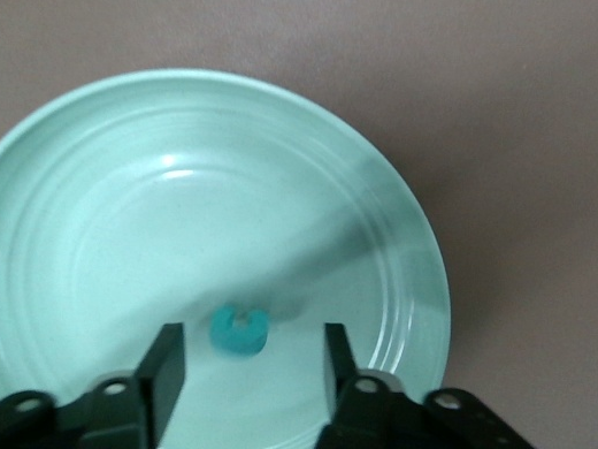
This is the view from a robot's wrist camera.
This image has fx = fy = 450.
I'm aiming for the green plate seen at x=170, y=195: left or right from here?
left

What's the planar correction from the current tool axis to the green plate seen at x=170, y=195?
0.035 metres to the left; 0.053 metres up.

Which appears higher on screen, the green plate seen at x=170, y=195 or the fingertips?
The green plate seen at x=170, y=195.

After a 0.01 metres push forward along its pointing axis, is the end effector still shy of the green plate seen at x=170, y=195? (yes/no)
Yes.

